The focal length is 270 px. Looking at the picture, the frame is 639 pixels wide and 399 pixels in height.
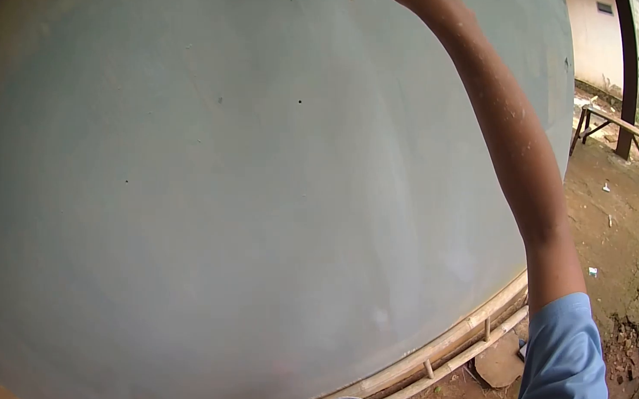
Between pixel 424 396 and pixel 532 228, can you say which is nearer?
pixel 532 228

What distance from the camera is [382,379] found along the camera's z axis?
38.25 inches

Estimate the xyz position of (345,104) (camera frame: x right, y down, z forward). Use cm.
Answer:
(4.3, -15.7, 41.8)

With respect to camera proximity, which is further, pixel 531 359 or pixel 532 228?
pixel 532 228

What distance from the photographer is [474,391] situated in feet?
3.455

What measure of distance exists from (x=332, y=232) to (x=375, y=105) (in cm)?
26.2

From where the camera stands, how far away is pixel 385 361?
39.93 inches

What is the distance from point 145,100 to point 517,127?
0.464 metres

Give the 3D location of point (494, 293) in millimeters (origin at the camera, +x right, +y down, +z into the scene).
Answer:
(910, 477, 1095)

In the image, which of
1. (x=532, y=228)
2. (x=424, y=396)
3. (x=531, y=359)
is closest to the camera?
(x=531, y=359)

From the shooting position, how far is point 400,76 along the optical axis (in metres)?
0.421

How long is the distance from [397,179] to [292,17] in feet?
1.207

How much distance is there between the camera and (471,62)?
0.186m

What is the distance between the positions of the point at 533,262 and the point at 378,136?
1.110ft

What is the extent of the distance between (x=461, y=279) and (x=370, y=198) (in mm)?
624

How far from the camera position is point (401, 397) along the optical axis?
114.9 cm

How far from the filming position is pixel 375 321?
30.38 inches

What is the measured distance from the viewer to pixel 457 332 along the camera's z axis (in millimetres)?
1019

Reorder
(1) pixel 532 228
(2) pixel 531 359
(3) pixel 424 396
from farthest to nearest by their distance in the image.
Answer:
(3) pixel 424 396
(1) pixel 532 228
(2) pixel 531 359

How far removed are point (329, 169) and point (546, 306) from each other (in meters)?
0.391

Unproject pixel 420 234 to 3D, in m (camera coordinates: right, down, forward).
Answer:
(0.258, 0.089, 0.641)

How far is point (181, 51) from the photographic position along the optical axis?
29.6 cm
